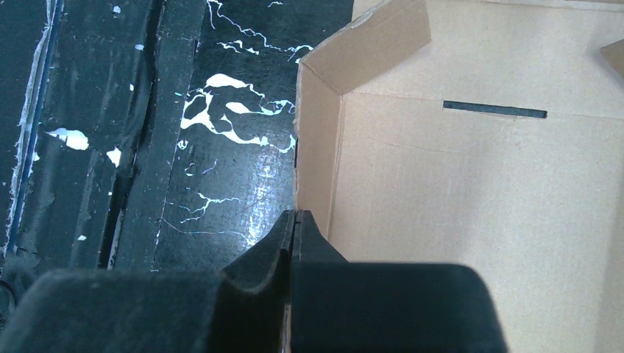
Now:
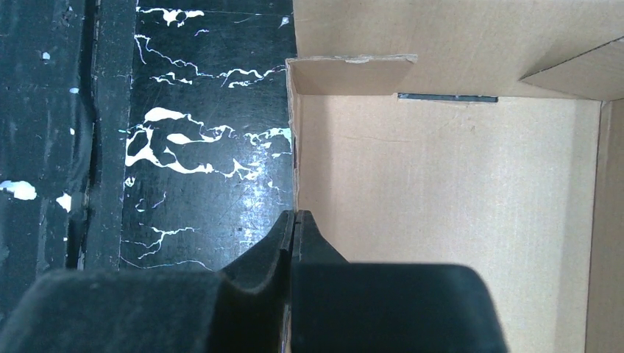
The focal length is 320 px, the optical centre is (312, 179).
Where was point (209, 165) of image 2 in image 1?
[264, 138]
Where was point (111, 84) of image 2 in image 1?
[174, 46]
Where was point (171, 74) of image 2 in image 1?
[239, 42]
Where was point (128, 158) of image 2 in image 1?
[184, 121]
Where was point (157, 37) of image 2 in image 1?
[230, 4]
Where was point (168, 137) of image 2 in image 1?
[227, 105]
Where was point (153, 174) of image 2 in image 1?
[207, 140]
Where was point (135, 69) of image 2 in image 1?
[203, 33]
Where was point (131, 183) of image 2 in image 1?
[183, 146]
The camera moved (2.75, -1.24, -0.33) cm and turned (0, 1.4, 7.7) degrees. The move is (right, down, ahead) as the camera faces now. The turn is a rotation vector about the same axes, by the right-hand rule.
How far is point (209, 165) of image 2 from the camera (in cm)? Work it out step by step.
In image 1: (264, 138)
Lens distortion: small
With the camera's turn undone = (264, 138) rotated by (0, -1.4, -7.7) degrees = (251, 145)
Disparity in x = 251 - 209 = 42 px
Pixels from centre = 251 - 312 = -61 px
Depth = (focal length * move right - pixels from centre * move ahead) / disparity = (320 * 2.75 - (-61) * (-0.33)) / 42 = (880 - 20.13) / 42 = 859.87 / 42 = 20.5 cm
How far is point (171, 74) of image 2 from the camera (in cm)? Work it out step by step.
In image 1: (239, 42)
Lens distortion: small
With the camera's turn undone = (239, 42) rotated by (0, -1.4, -7.7) degrees = (213, 53)
Disparity in x = 213 - 171 = 42 px
Pixels from centre = 213 - 312 = -99 px
Depth = (focal length * move right - pixels from centre * move ahead) / disparity = (320 * 2.75 - (-99) * (-0.33)) / 42 = (880 - 32.67) / 42 = 847.33 / 42 = 20.2 cm
